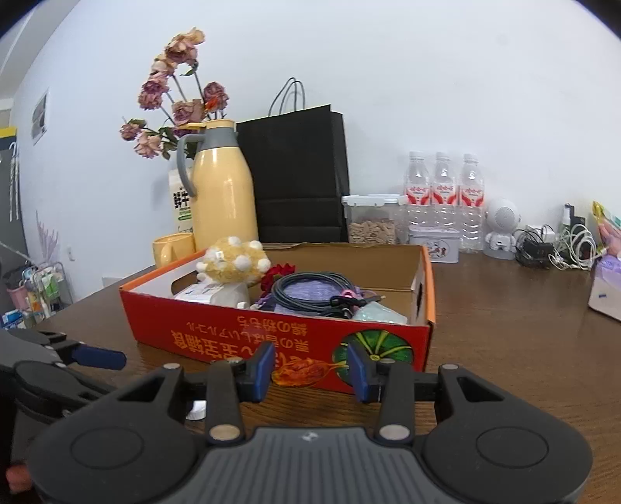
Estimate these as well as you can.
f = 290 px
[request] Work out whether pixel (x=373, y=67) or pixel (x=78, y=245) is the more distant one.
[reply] pixel (x=78, y=245)
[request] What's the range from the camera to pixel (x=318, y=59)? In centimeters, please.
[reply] around 58.0 cm
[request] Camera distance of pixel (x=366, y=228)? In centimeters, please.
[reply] around 56.8 cm
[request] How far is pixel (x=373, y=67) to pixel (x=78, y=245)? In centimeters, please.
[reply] around 162.3 cm
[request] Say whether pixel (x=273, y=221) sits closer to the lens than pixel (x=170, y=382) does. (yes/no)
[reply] no
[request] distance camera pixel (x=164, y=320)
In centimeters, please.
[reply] around 26.6 cm
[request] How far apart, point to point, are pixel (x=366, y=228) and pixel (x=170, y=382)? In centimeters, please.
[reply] around 53.1 cm
